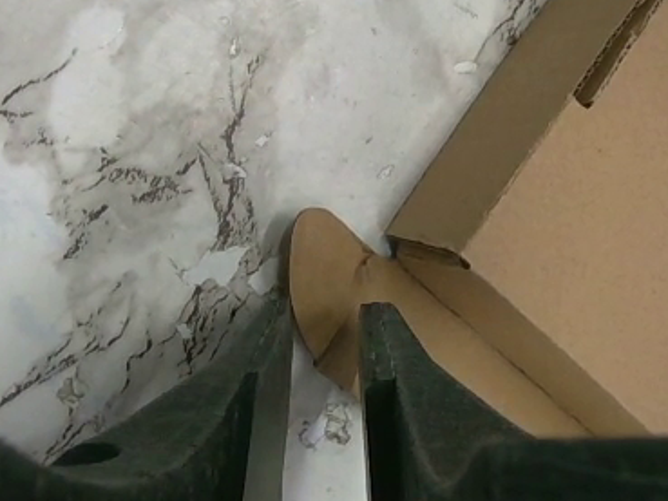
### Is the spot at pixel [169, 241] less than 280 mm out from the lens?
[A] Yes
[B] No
[A] Yes

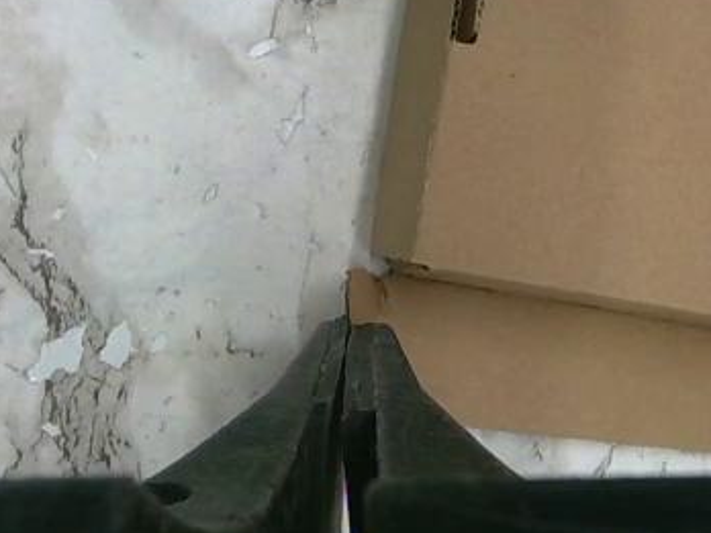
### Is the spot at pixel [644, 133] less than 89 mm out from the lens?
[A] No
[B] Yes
[A] No

